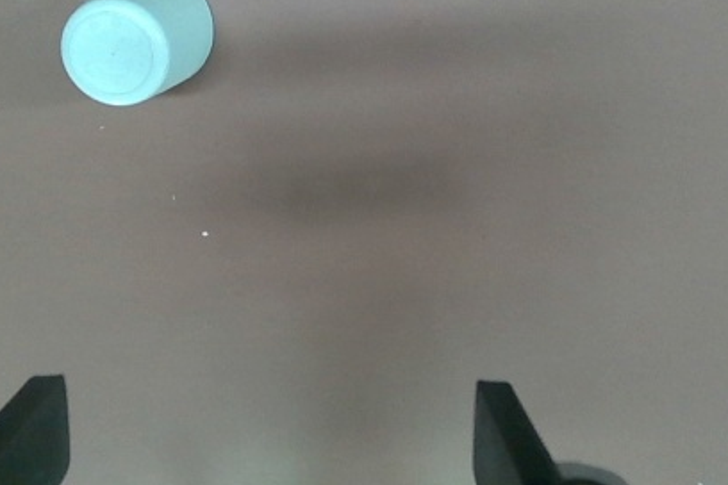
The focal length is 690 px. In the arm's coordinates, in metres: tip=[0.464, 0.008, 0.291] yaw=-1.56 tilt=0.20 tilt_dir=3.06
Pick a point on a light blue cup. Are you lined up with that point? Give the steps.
Light blue cup: pixel (138, 36)
Spot straight below the gripper: (310, 97)
Error right in the image ≈ -0.084 m
Error up in the image ≈ 0.053 m
Image right, in the arm's axes = (cos(yaw), sin(yaw)) = (cos(-1.56), sin(-1.56)) = (0.011, -1.000)
Image up, in the arm's axes = (-sin(yaw), cos(yaw)) = (1.000, 0.011)
Move = error right × image right + error up × image up = -0.084 × (0.011, -1.000) + 0.053 × (1.000, 0.011) = (0.052, 0.085) m
New position = tip + move = (0.464, 0.008) + (0.052, 0.085) = (0.516, 0.093) m
Length of the move = √(0.052² + 0.085²) = 0.100 m
Lined up (within 0.02 m)? 0.100 ≥ 0.02, so no
